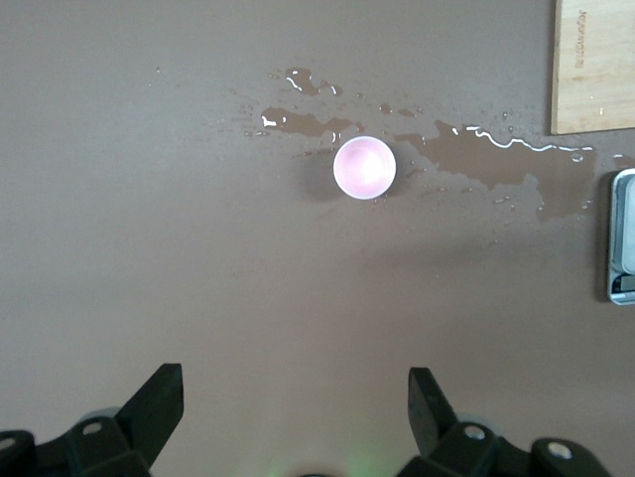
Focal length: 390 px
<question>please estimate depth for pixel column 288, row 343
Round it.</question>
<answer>Roughly 24 in.</answer>
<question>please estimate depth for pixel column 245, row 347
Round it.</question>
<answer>Roughly 24 in.</answer>
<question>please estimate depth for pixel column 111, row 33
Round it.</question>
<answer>Roughly 20 in.</answer>
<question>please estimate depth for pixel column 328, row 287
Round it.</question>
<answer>Roughly 24 in.</answer>
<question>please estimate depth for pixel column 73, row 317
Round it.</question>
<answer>Roughly 24 in.</answer>
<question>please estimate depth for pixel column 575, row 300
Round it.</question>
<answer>Roughly 24 in.</answer>
